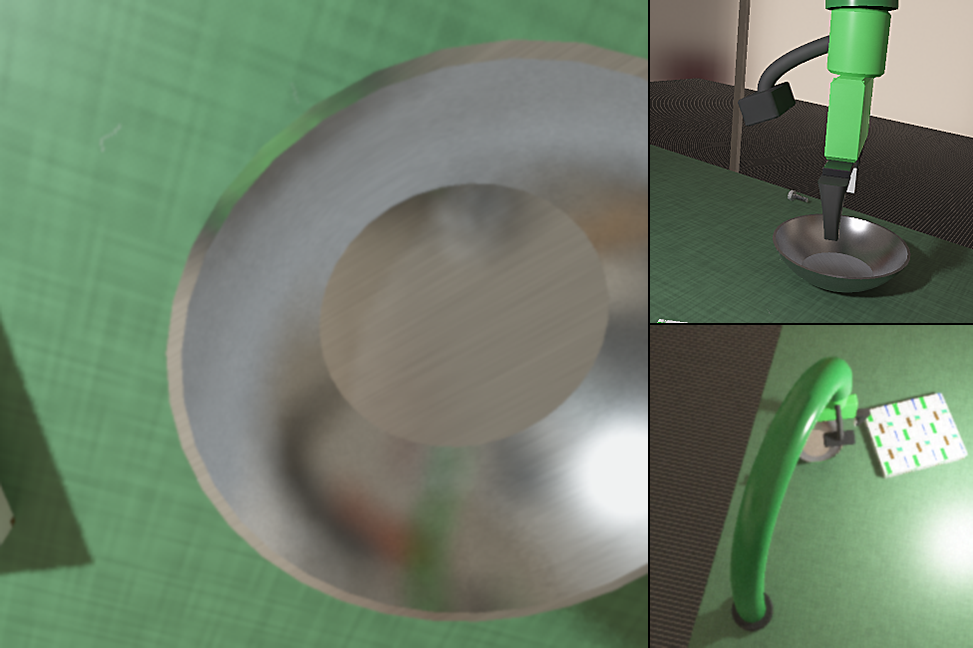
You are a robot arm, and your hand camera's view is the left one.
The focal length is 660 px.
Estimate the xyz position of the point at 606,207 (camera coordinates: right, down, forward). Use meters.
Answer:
(0.066, -0.027, 0.152)

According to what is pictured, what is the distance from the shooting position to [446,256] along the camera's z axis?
16.3cm

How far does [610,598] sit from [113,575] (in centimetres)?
16.1

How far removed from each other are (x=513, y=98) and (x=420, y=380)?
0.253 feet

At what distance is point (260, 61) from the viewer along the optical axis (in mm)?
148

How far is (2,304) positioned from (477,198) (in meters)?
0.123

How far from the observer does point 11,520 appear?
7.86 inches

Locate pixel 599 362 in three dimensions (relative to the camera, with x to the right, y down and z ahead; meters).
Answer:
(0.073, 0.010, 0.173)

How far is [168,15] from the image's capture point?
0.475 feet

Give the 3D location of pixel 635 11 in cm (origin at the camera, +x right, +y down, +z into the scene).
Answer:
(6.8, -6.8, 14.3)

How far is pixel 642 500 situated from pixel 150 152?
0.149 m

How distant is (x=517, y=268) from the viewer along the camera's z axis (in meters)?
0.164

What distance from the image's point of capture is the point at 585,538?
17.1cm

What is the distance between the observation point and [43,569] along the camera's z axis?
211mm

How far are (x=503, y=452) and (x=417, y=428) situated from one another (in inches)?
1.00

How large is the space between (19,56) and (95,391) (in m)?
0.086

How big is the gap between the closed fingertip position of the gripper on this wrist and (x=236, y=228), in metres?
0.065

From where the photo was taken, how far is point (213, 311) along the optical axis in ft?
0.471

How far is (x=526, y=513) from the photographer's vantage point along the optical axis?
179 millimetres
